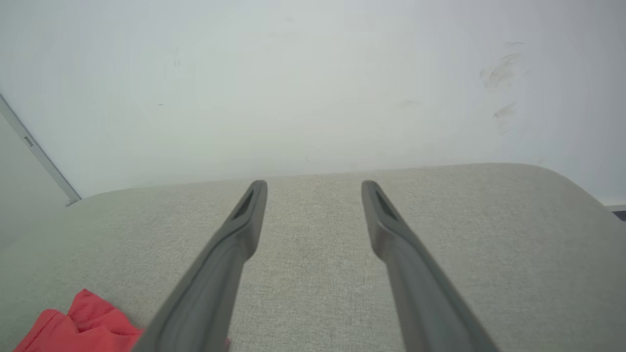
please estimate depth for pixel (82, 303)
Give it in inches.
10.3 in
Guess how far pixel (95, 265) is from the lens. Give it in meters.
0.354 m
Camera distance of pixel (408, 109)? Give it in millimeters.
563 mm
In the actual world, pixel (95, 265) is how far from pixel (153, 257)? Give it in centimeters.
10.1 cm
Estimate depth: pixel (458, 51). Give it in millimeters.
482 mm
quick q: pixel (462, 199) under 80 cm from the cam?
yes
